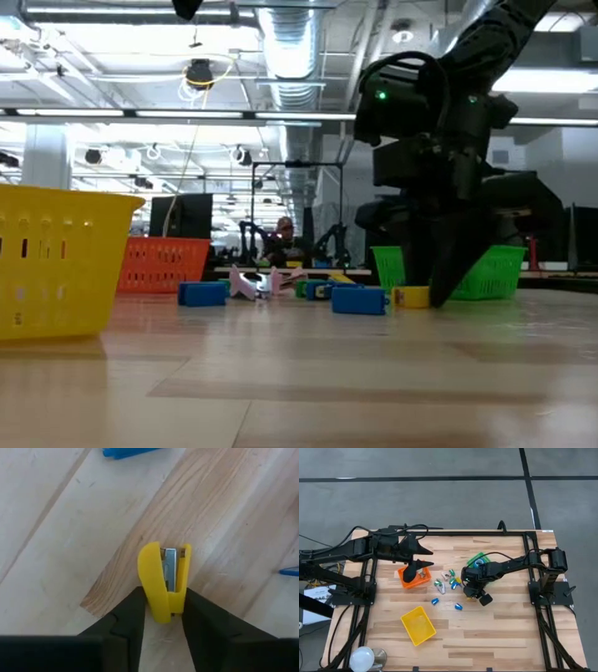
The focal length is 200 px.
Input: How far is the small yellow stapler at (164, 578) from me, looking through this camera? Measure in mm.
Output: about 95 mm
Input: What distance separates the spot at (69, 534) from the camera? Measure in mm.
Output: about 111 mm
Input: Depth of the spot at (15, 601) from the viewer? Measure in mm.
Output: about 110 mm
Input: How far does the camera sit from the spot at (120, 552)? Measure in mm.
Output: about 111 mm
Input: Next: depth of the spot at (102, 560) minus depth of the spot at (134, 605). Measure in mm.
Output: about 29 mm
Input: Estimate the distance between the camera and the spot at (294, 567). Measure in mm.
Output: about 111 mm
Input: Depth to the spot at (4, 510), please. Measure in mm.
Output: about 111 mm
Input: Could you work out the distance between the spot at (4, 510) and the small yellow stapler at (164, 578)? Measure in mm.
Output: about 97 mm
